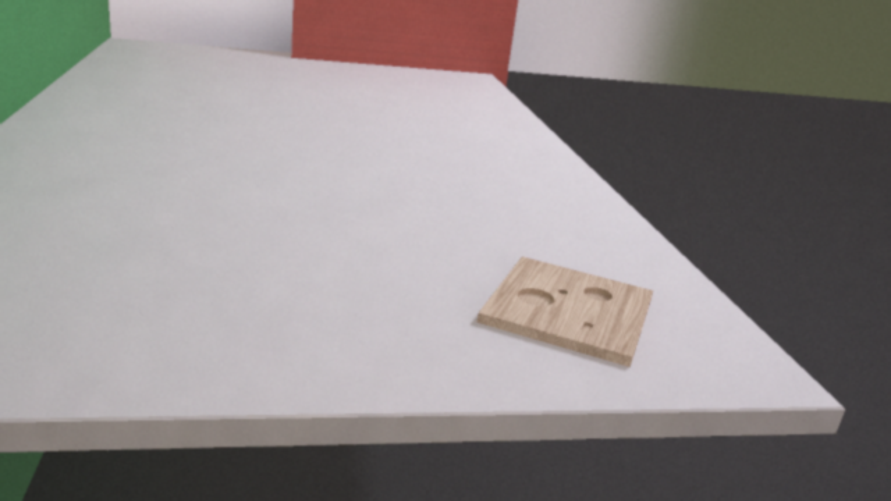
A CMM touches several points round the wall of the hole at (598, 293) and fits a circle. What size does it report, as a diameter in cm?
About 3.1 centimetres.
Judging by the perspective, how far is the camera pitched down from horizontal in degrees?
About 24 degrees.
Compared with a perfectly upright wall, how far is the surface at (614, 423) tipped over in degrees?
About 0 degrees.
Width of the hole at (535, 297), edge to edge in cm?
About 3.9 centimetres.
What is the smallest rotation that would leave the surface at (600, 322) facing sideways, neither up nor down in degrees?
About 89 degrees.
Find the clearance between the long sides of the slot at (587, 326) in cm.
About 1.0 centimetres.
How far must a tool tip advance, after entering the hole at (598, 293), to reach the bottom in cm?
About 0.7 centimetres.
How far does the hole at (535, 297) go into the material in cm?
About 0.7 centimetres.
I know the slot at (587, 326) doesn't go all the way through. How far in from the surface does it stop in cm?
About 0.4 centimetres.
